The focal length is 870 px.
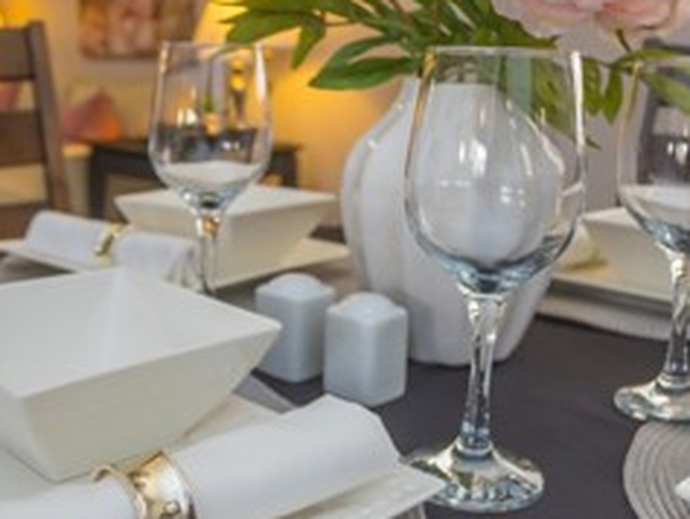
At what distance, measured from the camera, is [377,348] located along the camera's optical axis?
2.13 ft

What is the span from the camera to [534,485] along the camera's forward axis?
1.78ft

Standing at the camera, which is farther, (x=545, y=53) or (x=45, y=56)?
(x=45, y=56)

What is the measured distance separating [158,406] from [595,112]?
0.44 meters

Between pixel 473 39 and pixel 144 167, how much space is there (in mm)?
2540

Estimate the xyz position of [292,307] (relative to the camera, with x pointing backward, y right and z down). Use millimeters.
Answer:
(-684, -43, 38)

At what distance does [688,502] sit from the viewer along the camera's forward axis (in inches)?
19.7

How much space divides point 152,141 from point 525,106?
0.38 meters

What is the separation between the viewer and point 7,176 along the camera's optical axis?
3517mm

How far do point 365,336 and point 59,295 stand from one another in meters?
0.22

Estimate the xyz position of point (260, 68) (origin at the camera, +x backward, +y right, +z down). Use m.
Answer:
(-0.80, -0.08, -0.18)

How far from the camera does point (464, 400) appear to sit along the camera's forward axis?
0.68 meters

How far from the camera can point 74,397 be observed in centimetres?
44

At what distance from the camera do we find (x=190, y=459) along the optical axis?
391 mm

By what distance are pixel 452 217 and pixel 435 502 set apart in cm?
17

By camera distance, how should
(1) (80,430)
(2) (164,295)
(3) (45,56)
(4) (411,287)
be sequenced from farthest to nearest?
(3) (45,56), (4) (411,287), (2) (164,295), (1) (80,430)

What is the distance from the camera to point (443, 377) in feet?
2.39

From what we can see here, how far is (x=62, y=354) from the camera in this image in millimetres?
590

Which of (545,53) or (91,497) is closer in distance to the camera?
(91,497)

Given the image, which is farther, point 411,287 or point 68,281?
point 411,287

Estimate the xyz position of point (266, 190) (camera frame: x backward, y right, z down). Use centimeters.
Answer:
(-103, -10, -8)

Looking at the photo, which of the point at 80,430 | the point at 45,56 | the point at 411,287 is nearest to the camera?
the point at 80,430

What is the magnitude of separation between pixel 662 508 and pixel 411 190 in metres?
0.23
